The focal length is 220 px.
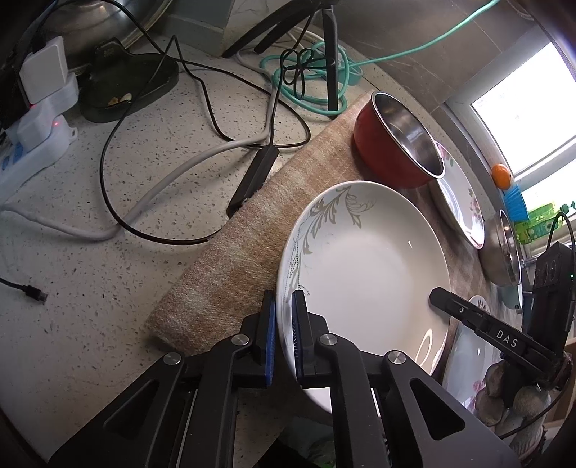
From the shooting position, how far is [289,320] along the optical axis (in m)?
0.115

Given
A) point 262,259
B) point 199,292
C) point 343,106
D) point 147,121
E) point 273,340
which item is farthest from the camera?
point 343,106

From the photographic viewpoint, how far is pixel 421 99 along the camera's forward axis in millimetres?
367

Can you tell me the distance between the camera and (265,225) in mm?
149

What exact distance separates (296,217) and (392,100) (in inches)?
7.37

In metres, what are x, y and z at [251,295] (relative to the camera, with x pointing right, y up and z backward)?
(-0.021, -0.035, -0.136)

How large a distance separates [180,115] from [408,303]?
0.959ft

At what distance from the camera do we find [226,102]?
0.214m

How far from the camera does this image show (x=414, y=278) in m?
0.183

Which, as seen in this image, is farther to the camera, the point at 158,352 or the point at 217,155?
the point at 217,155

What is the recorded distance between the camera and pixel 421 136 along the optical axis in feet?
0.691

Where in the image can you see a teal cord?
[306,72]

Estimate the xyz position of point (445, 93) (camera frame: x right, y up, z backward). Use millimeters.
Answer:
(366, 331, -315)

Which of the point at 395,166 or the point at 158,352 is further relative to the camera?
the point at 395,166

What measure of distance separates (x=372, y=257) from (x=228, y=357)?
145 mm

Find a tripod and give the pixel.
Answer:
(330,45)

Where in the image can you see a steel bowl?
[502,248]

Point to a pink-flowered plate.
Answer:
(457, 194)

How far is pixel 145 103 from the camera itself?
0.171 meters

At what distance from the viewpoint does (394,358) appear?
2.49 inches

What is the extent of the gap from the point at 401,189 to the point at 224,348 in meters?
0.243
